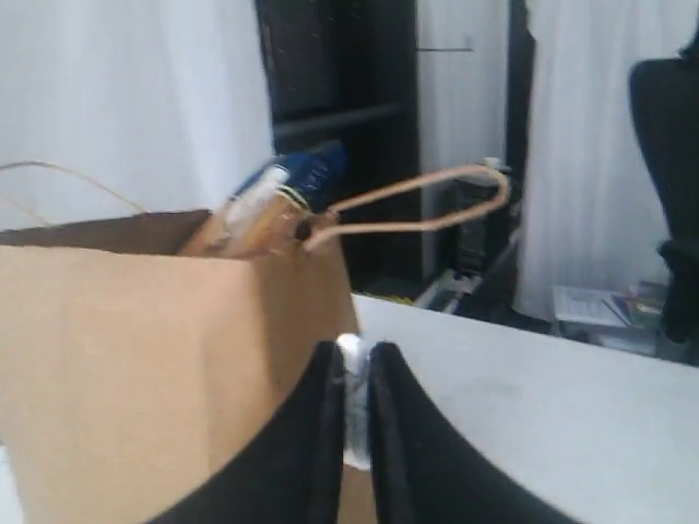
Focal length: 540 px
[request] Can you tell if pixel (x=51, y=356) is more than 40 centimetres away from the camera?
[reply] No
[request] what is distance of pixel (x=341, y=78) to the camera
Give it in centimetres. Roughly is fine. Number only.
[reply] 234
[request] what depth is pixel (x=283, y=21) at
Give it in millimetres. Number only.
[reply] 2003
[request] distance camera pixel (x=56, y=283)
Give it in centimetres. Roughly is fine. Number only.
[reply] 24
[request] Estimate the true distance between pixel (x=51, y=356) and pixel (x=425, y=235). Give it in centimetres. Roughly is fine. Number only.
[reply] 231
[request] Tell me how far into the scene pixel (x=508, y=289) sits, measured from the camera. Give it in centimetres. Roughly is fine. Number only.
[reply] 243
